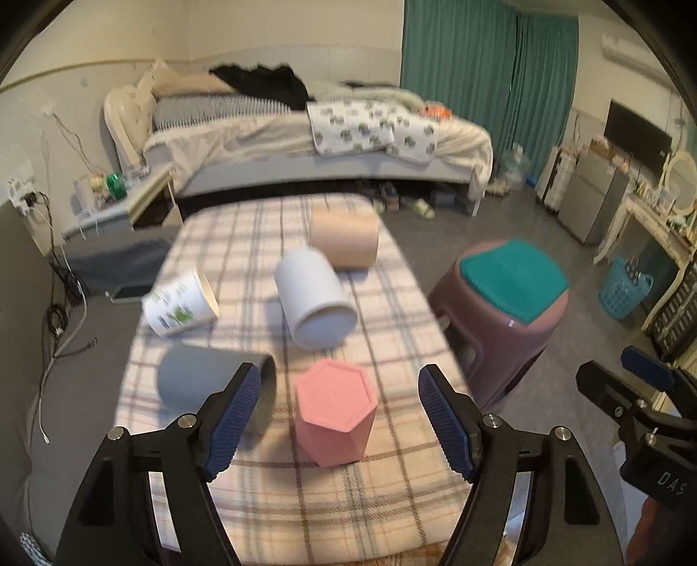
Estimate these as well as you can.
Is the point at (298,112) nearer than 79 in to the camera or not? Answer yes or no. Yes.
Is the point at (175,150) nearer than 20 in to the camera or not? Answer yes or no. No.
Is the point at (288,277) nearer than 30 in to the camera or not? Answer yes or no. Yes.
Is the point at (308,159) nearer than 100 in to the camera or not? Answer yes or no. Yes.
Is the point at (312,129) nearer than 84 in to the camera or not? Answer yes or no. Yes.
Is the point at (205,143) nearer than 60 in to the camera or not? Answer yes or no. Yes.
